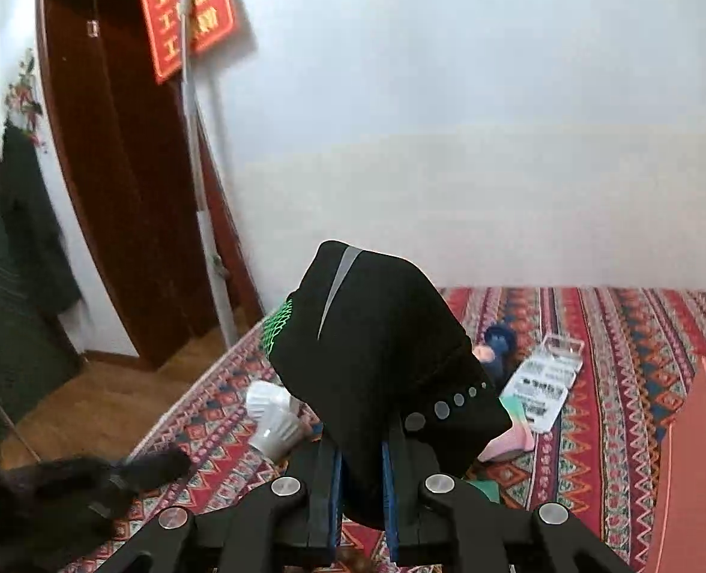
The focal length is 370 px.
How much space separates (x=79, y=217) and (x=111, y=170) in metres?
0.251

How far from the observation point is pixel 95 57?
1.133 metres

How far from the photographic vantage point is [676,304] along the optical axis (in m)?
0.490

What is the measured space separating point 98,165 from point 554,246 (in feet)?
5.631

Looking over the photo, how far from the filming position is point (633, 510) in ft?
0.754

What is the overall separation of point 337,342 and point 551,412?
0.388 m

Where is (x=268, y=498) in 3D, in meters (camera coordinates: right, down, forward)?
(-0.019, 0.046, 0.069)

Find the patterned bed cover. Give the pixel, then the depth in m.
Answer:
(628,345), 0.441 m

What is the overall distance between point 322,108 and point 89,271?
144.8 centimetres

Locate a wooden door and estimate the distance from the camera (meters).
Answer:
(118, 183), 1.377 meters

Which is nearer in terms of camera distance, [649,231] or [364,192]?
[649,231]

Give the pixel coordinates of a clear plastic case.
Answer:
(544,381)

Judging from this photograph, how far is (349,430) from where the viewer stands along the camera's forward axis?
0.092m

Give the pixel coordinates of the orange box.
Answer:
(682, 471)

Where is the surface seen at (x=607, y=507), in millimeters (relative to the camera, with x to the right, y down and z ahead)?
(250, 209, 247)

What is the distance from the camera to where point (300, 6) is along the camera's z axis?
651mm

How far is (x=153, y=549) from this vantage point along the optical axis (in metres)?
0.049

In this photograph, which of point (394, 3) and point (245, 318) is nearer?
point (394, 3)

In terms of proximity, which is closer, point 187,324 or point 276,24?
point 276,24

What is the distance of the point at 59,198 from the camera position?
1.324 m

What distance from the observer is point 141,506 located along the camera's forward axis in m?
0.363
